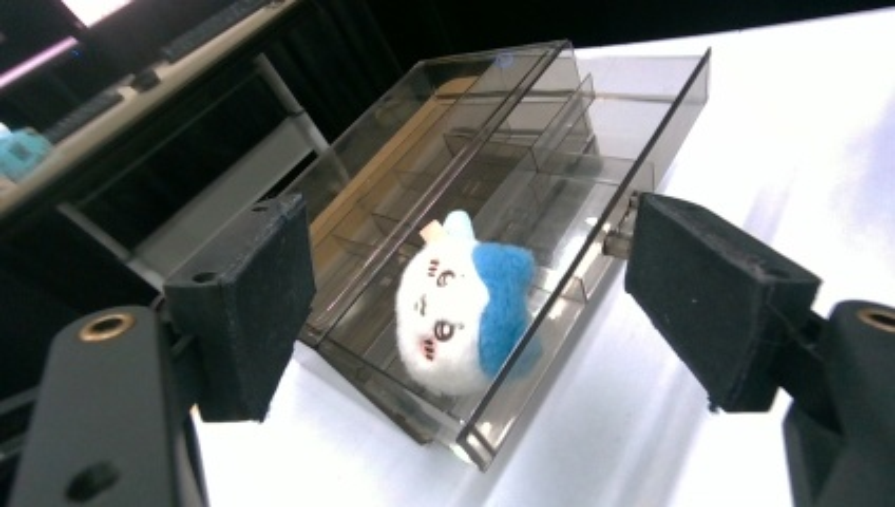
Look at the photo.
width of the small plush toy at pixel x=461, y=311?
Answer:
5.3cm.
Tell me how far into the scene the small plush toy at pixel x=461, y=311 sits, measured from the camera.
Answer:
17.0cm.
